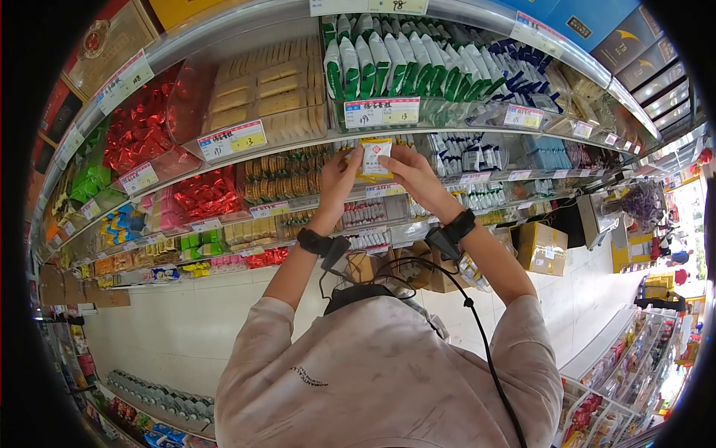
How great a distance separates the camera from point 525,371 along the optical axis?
205mm

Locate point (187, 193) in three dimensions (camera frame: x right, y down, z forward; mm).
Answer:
(-532, -102, 486)

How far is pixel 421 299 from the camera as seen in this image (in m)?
1.51

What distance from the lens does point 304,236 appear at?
393mm

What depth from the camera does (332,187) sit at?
1.338 feet

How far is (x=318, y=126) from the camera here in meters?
0.34

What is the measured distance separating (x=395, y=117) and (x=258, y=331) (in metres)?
0.38

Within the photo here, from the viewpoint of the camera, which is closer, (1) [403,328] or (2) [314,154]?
(1) [403,328]

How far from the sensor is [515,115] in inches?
12.49

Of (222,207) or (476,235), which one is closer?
(476,235)

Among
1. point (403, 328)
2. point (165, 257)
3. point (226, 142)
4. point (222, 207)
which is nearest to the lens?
point (226, 142)

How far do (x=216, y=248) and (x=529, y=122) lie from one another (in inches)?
41.26

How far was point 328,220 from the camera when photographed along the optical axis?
403 mm

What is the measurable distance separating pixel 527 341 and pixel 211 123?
59.7 cm

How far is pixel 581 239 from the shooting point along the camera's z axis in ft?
3.73

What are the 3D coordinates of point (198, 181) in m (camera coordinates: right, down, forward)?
(-0.488, -0.133, 0.492)

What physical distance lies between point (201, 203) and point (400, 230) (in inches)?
35.19

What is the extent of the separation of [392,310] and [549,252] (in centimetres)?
123.9

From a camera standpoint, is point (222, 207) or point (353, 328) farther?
point (222, 207)

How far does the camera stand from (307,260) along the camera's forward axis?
1.336 feet

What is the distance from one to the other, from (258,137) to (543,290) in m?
2.32

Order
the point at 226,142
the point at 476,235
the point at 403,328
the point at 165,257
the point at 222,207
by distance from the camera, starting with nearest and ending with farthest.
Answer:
the point at 226,142 → the point at 476,235 → the point at 403,328 → the point at 222,207 → the point at 165,257

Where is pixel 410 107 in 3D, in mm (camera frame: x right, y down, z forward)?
(51, -171, 287)
